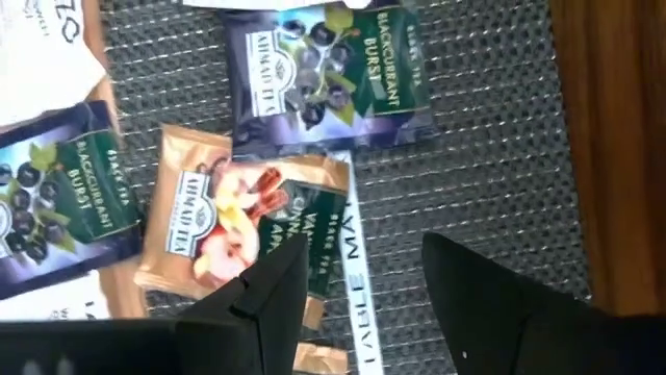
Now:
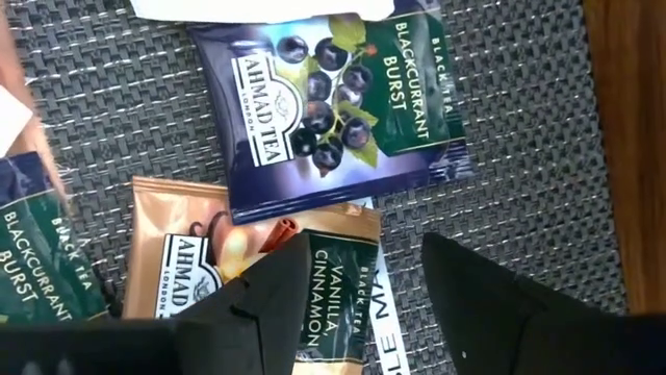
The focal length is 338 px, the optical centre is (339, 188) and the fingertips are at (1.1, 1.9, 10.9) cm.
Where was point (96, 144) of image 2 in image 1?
[145, 97]
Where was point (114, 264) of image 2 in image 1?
[147, 189]
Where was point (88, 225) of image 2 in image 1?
[132, 157]
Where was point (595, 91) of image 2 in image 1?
[559, 74]
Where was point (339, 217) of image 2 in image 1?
[318, 169]
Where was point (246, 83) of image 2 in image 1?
[255, 52]
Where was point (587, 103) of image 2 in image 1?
[552, 85]
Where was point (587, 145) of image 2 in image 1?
[551, 122]
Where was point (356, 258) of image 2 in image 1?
[330, 205]
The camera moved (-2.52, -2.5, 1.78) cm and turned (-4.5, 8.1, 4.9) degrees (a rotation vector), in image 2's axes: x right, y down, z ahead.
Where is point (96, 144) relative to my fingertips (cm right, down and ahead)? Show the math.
In image 1: (145, 97)
Lens distortion: small
Corrected for the turn = (145, 97) rotated by (4.5, -8.1, -4.9) degrees = (60, 78)
Shift in y = 78 - 144 = -66 px
Pixels from centre = 78 - 188 = -110 px
Depth = (focal length · move down - pixels from centre · move ahead) / shift = (338 · (-2.5) - (-110) · 1.78) / (-66) = (-845 - (-195.8)) / (-66) = -649.2 / (-66) = 9.8 cm
Right of the camera = (x - centre x) · depth / focal length = (96 - 339) · 9.8 / 338 = -7.0 cm
Down from the camera = (y - centre y) · depth / focal length = (144 - 188) · 9.8 / 338 = -1.3 cm
From the fingertips = (right, down, depth) - fingertips = (-7.0, -1.3, 9.8) - (1.1, 1.9, 10.9) = (-8.1, -3.2, -1.1) cm
If I closed now, would that point be between the fingertips? no
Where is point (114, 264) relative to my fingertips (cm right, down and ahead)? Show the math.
In image 1: (147, 189)
Lens distortion: small
Corrected for the turn = (147, 189) rotated by (4.5, -8.1, -4.9) degrees = (77, 181)
Shift in y = 181 - 264 = -83 px
Pixels from centre = 181 - 188 = -7 px
Depth = (focal length · move down - pixels from centre · move ahead) / shift = (338 · (-2.5) - (-7) · 1.78) / (-83) = (-845 - (-12.46)) / (-83) = -832.54 / (-83) = 10.0 cm
Right of the camera = (x - centre x) · depth / focal length = (114 - 339) · 10.0 / 338 = -6.7 cm
Down from the camera = (y - centre y) · depth / focal length = (264 - 188) · 10.0 / 338 = 2.2 cm
From the fingertips = (right, down, depth) - fingertips = (-6.7, 2.2, 10.0) - (1.1, 1.9, 10.9) = (-7.8, 0.3, -0.9) cm
If I closed now, would that point be between the fingertips? no
